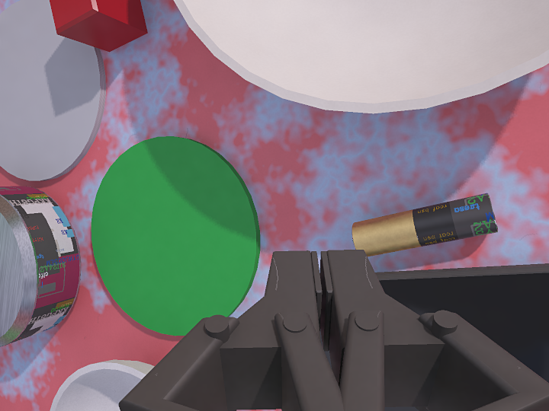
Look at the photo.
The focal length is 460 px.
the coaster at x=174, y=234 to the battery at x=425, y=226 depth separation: 0.057 meters.
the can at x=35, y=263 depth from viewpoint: 0.221 meters.
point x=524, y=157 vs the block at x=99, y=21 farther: The block at x=99, y=21.
